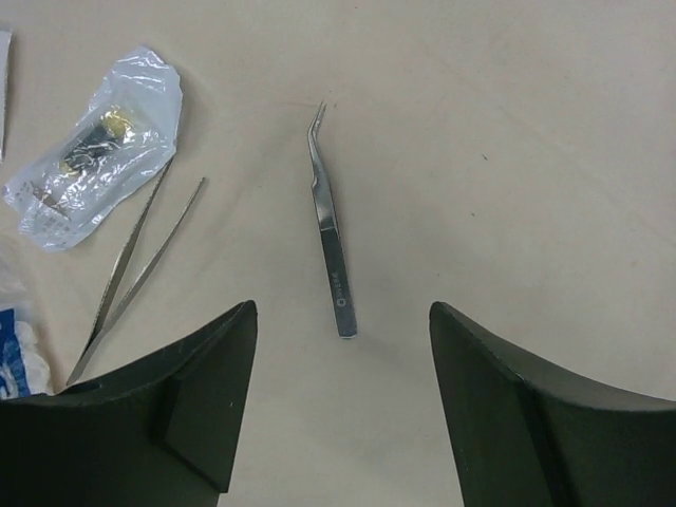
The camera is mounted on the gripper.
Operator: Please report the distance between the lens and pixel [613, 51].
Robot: approx. 0.194 meters
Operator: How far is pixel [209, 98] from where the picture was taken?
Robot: approx. 0.208 meters
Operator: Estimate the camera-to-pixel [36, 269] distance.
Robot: approx. 0.226 meters
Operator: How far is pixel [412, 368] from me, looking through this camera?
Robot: approx. 0.222 meters
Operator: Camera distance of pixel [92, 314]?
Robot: approx. 0.228 meters
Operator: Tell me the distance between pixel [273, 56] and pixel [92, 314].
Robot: approx. 0.169 meters
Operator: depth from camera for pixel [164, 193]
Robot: approx. 0.217 meters
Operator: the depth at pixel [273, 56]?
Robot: approx. 0.204 meters
